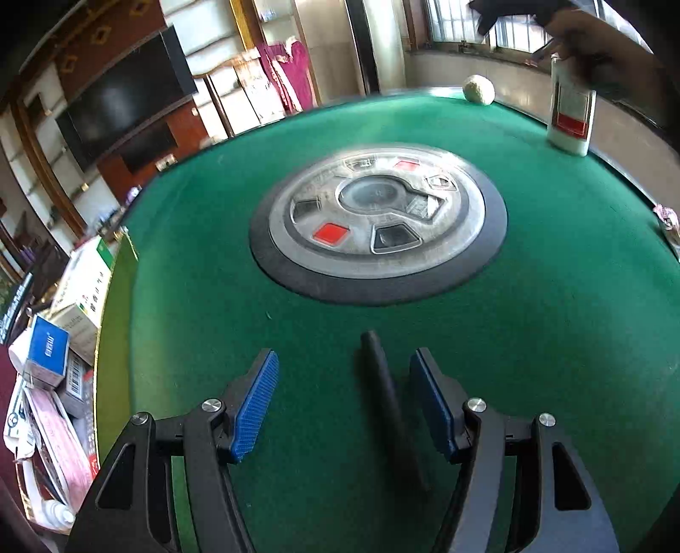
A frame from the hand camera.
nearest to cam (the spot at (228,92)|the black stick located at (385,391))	The black stick located at (385,391).
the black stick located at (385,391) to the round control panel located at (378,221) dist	0.123 metres.
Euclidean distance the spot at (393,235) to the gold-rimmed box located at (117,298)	0.239 metres.
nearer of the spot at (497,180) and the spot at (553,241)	The spot at (553,241).
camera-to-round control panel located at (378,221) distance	0.187 metres.
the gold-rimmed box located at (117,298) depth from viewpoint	0.167 metres.
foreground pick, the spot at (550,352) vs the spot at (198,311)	The spot at (550,352).
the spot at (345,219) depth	0.197 metres.
